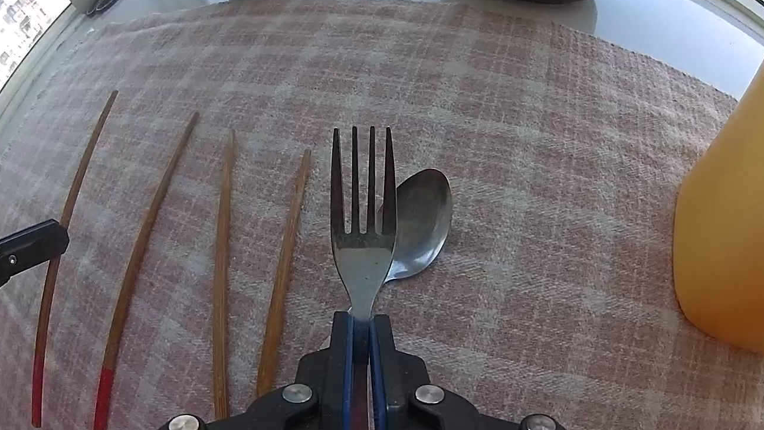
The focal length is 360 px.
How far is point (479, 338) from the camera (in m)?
0.14
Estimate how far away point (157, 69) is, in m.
0.27
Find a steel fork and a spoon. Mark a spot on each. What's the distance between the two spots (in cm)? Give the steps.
Steel fork: pixel (364, 262), depth ≈ 13.4 cm
Spoon: pixel (420, 225), depth ≈ 15.5 cm
Offset in the image plane ≈ 2.8 cm
Depth offset = 15.5 - 13.4 = 2.1 cm
Total distance = sqrt(offset in the image plane^2 + depth offset^2) = sqrt(2.8^2 + 2.1^2) = 3.5 cm
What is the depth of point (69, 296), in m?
0.20
